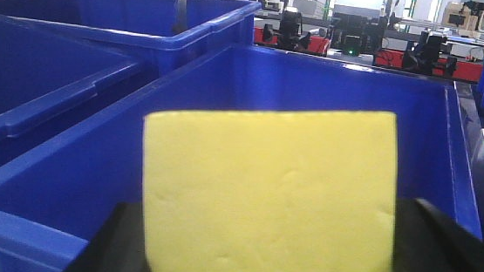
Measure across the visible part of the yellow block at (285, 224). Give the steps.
Physical span ~ 5.0 cm
Edges: (145, 224), (392, 224)
Span in the image = 392 - 145 = 247 px
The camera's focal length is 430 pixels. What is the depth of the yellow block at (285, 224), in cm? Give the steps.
Depth = focal length * physical span / span in the image = 430 * 5.0 / 247 = 8.7 cm
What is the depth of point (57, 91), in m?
0.485
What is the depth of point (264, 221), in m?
0.086
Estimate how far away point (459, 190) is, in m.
0.373
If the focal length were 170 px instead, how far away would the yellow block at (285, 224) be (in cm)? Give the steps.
Depth = focal length * physical span / span in the image = 170 * 5.0 / 247 = 3.4 cm
